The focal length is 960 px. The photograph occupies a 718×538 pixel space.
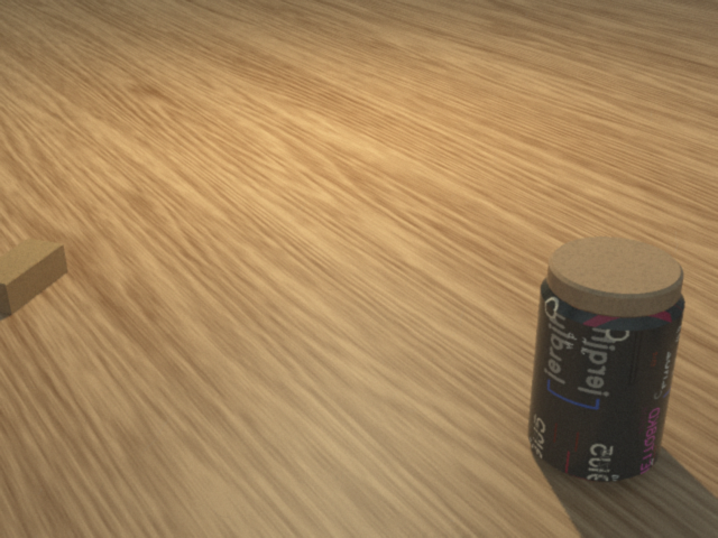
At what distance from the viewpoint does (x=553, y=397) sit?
0.560 meters

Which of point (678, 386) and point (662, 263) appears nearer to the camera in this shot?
point (662, 263)

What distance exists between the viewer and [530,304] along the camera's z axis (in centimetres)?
76.6

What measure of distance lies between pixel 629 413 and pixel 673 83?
863 mm

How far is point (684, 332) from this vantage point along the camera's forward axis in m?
0.726

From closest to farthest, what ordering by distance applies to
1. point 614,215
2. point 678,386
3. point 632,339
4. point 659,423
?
1. point 632,339
2. point 659,423
3. point 678,386
4. point 614,215

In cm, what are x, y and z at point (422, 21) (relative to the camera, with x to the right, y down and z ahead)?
(10.7, -41.8, 162.1)

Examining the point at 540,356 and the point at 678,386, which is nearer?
the point at 540,356

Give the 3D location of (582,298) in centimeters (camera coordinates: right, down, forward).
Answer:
(12.2, 1.6, 52.4)

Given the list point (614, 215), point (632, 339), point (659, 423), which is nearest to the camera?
point (632, 339)

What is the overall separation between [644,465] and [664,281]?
119 millimetres

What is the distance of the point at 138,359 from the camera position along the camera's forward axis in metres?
0.700

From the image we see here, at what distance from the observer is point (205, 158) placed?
1060 millimetres

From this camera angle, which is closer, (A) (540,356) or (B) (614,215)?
(A) (540,356)

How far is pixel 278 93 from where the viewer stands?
1.270m

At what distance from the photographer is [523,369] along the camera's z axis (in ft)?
2.244

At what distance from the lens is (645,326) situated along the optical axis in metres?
0.521

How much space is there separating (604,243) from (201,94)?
2.668ft

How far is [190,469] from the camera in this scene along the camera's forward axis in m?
0.590

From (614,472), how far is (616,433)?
2.9cm

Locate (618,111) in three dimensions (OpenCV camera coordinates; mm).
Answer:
(322, -196, 1191)

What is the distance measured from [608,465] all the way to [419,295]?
10.13 inches

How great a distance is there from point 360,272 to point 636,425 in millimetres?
321
